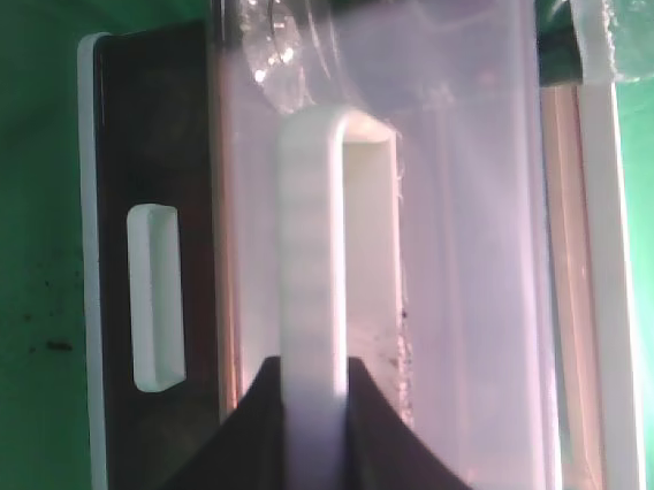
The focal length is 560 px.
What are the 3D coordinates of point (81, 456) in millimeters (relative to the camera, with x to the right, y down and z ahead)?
(-151, 130, 353)

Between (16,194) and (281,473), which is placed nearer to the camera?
(281,473)

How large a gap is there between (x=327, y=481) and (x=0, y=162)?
0.995 ft

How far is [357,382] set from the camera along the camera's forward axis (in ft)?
0.325

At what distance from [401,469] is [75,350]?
0.329 m

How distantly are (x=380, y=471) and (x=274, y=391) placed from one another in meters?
0.026

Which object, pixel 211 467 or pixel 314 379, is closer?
pixel 211 467

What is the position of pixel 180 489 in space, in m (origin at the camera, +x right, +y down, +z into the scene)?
(-0.018, 0.029, 0.069)

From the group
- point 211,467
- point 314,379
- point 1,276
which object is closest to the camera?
point 211,467

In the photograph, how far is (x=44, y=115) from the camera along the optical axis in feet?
1.139

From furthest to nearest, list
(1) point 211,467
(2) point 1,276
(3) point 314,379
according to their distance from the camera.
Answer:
(2) point 1,276 → (3) point 314,379 → (1) point 211,467

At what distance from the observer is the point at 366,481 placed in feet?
0.250

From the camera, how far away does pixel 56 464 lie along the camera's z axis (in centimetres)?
33.7

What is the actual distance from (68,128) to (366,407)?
0.337 meters

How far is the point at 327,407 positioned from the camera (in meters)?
0.095

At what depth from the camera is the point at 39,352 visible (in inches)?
13.18

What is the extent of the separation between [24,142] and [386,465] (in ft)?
1.090

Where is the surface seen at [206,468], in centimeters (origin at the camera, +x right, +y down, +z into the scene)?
(-1.6, 2.9, 7.4)

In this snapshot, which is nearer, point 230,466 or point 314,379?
point 230,466

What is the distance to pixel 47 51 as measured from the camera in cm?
35.1

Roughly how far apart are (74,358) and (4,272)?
0.071m

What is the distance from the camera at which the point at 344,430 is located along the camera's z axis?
96 millimetres

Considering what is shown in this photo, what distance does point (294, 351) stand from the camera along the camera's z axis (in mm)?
96
